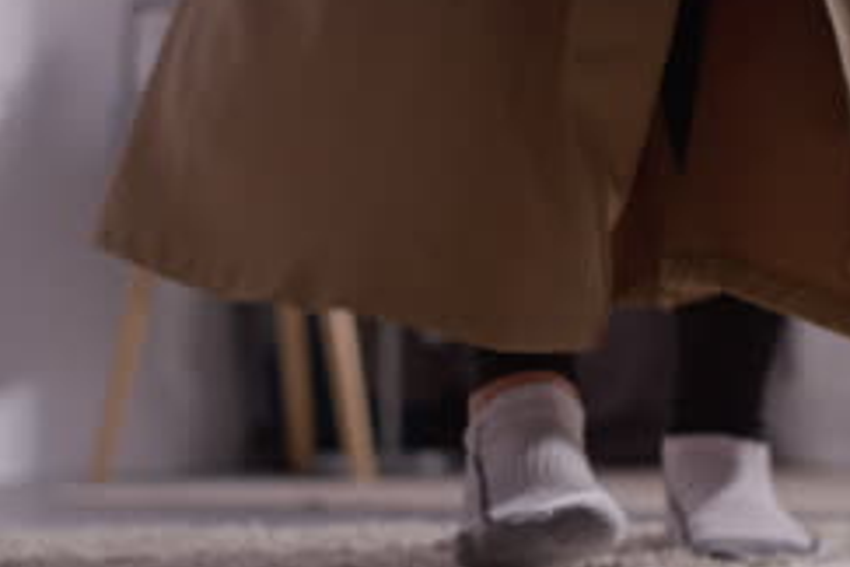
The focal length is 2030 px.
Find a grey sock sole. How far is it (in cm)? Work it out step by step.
Pixel: (536, 540)
Endpoints: (456, 558), (620, 526)
Size in pixels = √((620 - 456)² + (558 - 526)²) = 167 px
Real size ≈ 10.0 cm
Depth = focal length × real size / size in pixels = 2030 × 10.0 / 167 = 121.6 cm
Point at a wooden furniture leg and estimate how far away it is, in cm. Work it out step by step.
Pixel: (124, 372)
Endpoints: (99, 481), (145, 271)
Size in pixels = √((145 - 99)² + (481 - 271)²) = 215 px
Real size ≈ 25.5 cm
Depth = focal length × real size / size in pixels = 2030 × 25.5 / 215 = 240.8 cm
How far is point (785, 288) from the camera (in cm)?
132.0
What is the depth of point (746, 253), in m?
1.33
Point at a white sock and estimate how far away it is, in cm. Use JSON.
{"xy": [533, 484], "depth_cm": 127.1}
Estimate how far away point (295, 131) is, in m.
1.21
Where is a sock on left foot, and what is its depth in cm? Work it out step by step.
Pixel: (729, 498)
Endpoints: (662, 442), (806, 554)
Size in pixels = √((806 - 662)² + (554 - 442)²) = 182 px
Real size ≈ 13.2 cm
Depth = focal length × real size / size in pixels = 2030 × 13.2 / 182 = 147.2 cm
